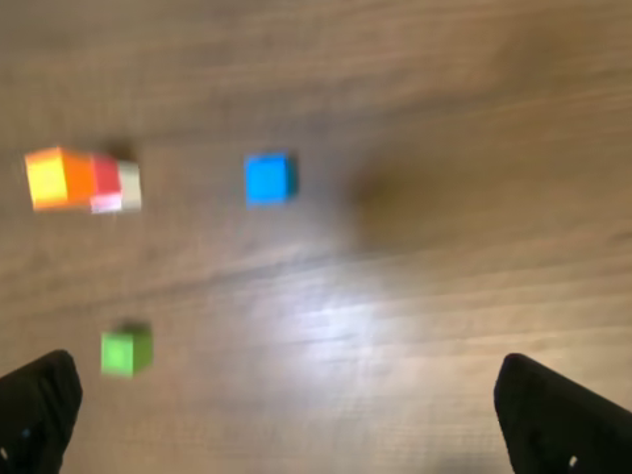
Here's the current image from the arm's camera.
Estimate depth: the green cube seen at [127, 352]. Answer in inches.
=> 11.6 inches.
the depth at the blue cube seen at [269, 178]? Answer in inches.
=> 10.7 inches.
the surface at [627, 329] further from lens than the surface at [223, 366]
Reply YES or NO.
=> NO.
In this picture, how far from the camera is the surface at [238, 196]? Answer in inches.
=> 11.9 inches.
